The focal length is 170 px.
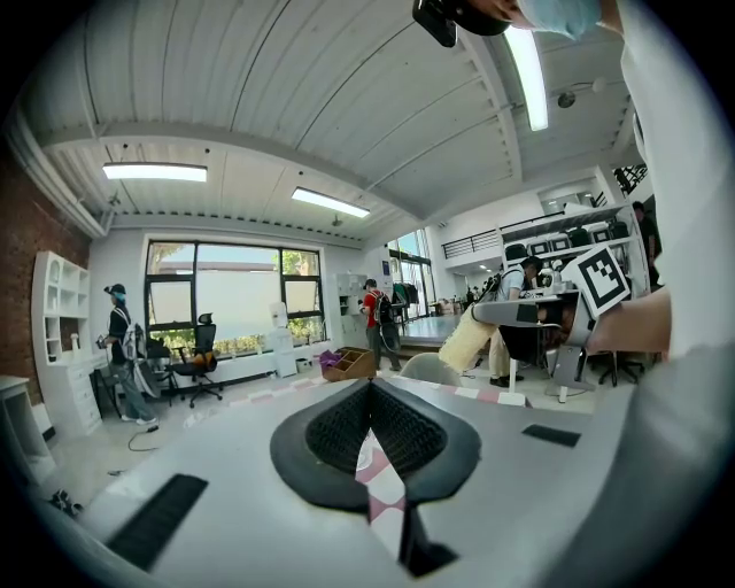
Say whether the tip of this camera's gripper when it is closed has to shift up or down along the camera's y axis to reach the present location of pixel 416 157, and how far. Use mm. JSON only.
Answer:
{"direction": "up", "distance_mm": 1821}

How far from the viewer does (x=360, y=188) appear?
2.207 m

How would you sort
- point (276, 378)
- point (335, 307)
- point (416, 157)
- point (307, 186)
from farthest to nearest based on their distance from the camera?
point (335, 307)
point (276, 378)
point (307, 186)
point (416, 157)

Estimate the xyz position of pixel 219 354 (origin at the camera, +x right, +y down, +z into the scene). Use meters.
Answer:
(-2.699, 1.099, 2.457)

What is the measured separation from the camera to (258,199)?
7.407 ft

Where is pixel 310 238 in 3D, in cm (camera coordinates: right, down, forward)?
(-132.8, -125.2, 369.9)

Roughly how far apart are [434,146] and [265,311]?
12.916ft

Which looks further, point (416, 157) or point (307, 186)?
point (307, 186)

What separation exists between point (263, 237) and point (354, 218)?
1.888 metres

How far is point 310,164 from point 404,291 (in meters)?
4.493

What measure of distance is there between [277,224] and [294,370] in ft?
9.421

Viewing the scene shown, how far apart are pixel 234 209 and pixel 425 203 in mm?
3479

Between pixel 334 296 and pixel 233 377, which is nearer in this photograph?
pixel 233 377

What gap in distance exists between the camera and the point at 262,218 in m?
2.819

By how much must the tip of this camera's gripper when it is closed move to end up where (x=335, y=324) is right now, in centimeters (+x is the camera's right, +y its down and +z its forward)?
(-72.2, 60.7, 350.6)

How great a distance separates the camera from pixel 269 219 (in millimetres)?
2923

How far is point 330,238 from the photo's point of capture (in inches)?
159.74

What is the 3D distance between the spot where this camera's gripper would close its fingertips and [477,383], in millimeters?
2582

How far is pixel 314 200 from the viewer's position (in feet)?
6.733

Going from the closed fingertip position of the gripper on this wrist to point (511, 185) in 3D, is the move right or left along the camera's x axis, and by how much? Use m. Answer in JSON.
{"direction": "right", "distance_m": 2.356}

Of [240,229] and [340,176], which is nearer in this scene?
[340,176]

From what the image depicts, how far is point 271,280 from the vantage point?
3.335 m

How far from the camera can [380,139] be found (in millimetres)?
1590

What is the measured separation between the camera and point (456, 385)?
76.0 cm

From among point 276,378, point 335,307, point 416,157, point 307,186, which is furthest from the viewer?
point 335,307

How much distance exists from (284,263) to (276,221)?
0.943 metres

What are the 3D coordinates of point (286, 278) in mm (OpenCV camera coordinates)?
(-1818, -332, 3574)
